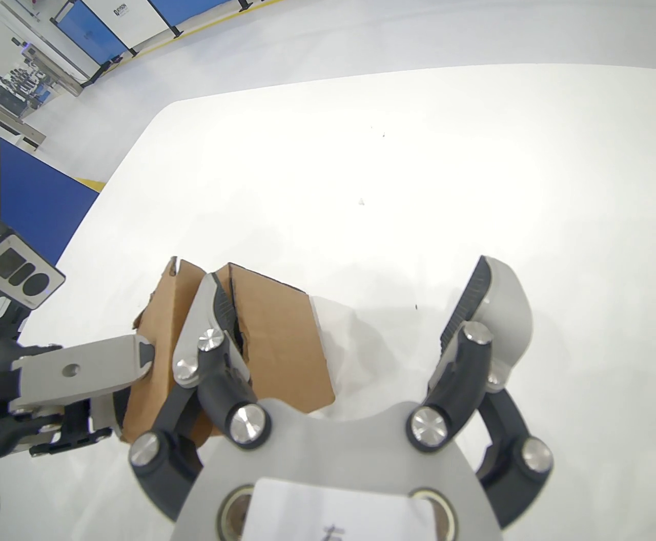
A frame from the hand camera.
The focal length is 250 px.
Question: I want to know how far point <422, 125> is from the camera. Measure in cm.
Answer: roughly 23.7 cm

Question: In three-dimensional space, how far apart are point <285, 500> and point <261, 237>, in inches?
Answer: roughly 8.9 in

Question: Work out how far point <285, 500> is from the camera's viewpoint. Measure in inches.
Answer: roughly 1.7 in

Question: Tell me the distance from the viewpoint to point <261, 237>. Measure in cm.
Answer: roughly 25.1 cm

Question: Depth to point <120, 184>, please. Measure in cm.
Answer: roughly 43.1 cm

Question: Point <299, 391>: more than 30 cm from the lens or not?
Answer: no

